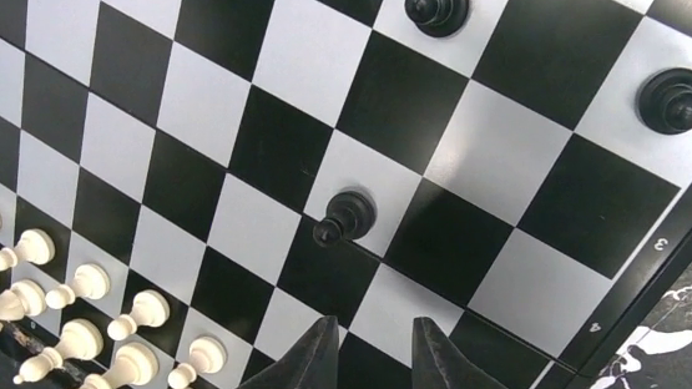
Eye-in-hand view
Prompt: Is the small black turned pawn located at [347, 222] wider than a width of 0.03 meters?
Response: No.

Prompt: With the chessboard located at [193, 90] as the reference, is the small black turned pawn to its left or right in the image?
Response: Right.

Prompt: Vertically in the frame, which direction is the chessboard located at [193, 90] from the small black turned pawn: down or up?
Response: Up.

